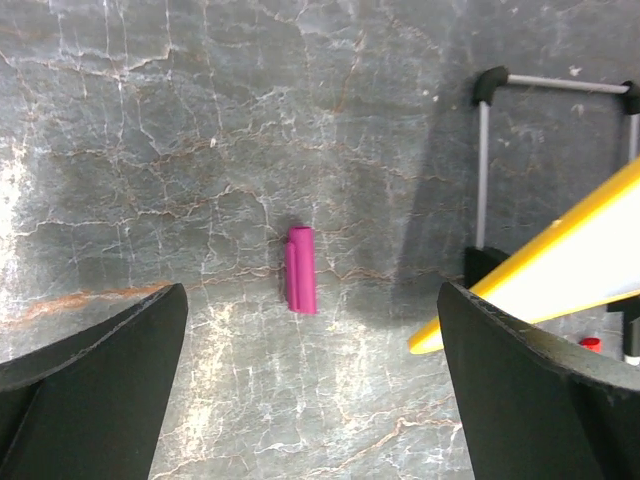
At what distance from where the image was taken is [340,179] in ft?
0.692

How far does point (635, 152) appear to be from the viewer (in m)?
0.320

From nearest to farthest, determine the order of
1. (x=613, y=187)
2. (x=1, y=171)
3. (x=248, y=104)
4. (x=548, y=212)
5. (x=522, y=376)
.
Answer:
(x=522, y=376), (x=613, y=187), (x=1, y=171), (x=248, y=104), (x=548, y=212)

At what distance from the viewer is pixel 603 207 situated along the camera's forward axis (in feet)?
0.404

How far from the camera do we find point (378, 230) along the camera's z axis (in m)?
0.225

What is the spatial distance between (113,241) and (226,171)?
0.175 feet

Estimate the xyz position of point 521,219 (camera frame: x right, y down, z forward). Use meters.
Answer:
(0.128, -0.013, 0.274)

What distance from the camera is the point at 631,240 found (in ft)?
0.553

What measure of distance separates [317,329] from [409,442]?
0.102 metres

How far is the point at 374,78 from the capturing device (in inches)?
8.35

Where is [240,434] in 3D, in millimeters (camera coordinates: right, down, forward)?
(-38, 93, 205)

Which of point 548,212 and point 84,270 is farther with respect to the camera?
point 548,212

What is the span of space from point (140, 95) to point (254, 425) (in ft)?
0.511

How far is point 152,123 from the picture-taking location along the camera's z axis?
169 mm

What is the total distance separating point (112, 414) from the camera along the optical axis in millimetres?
93

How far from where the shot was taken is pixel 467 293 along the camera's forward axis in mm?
128

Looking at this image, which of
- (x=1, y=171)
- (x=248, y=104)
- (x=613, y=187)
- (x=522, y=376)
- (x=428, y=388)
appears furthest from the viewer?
(x=428, y=388)

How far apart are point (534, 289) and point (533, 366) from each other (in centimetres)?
11.2

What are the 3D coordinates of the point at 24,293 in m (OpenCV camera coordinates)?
(-0.109, 0.020, 0.157)

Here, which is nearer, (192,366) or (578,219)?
(578,219)

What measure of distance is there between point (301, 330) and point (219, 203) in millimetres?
74

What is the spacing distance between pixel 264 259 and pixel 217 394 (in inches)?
2.58
